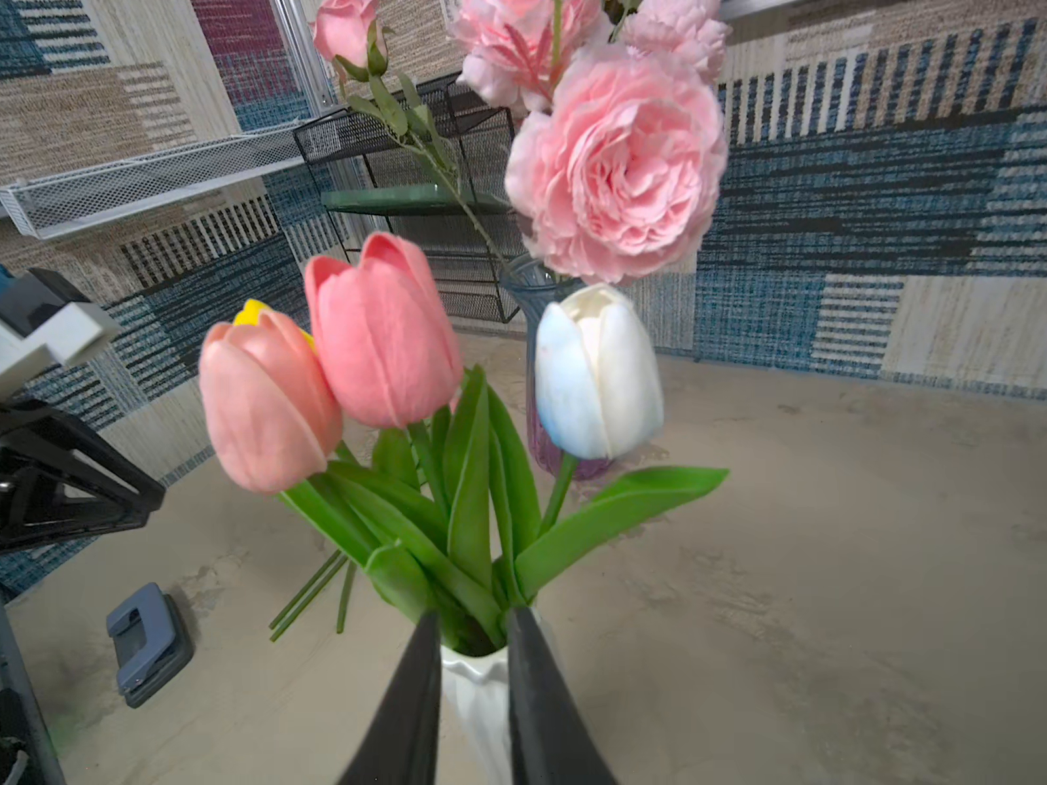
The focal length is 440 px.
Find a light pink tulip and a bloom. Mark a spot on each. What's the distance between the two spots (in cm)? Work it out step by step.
Light pink tulip: at (271, 407), depth ≈ 10.3 cm
Bloom: at (598, 385), depth ≈ 10.9 cm
Gap across the image ≈ 7.8 cm
Depth gap = 10.9 - 10.3 = 0.6 cm
Total distance = sqrt(gap across the image^2 + depth gap^2) = sqrt(7.8^2 + 0.6^2) = 7.8 cm
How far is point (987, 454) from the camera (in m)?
0.415
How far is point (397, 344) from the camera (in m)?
0.104
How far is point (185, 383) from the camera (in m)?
0.725
